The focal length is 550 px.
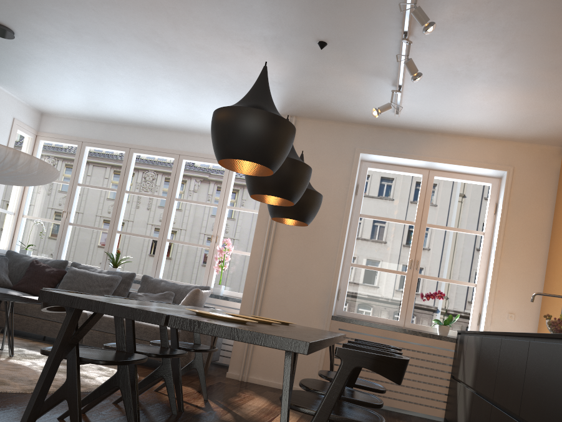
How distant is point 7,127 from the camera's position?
22.8 feet

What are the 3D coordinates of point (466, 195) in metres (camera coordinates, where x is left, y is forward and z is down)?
(-17.53, 52.77, -1.47)

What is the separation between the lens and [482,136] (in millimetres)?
5490

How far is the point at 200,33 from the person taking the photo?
14.7 feet

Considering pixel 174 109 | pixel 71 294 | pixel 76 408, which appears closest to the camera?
pixel 71 294

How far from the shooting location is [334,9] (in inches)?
150

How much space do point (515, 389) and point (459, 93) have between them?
2649mm

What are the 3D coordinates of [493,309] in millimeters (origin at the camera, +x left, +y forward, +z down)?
(-2015, 5192, 937)

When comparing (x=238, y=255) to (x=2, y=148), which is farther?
(x=238, y=255)

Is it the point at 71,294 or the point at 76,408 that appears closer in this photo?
the point at 71,294

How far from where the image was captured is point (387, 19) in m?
3.80

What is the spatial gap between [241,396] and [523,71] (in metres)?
3.33

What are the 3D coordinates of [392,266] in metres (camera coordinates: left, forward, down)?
(-11.16, 55.36, 5.63)

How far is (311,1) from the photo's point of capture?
3.75 m

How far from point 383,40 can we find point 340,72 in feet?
2.20

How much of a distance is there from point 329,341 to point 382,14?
221 cm

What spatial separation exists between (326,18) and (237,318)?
226 cm

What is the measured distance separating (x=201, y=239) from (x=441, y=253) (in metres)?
26.2

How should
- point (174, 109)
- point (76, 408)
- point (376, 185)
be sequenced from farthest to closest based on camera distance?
point (376, 185), point (174, 109), point (76, 408)

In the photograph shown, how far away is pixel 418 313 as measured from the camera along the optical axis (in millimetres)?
53448

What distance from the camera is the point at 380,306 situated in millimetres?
54593

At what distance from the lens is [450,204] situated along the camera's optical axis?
5530 centimetres

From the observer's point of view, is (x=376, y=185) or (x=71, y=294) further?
(x=376, y=185)
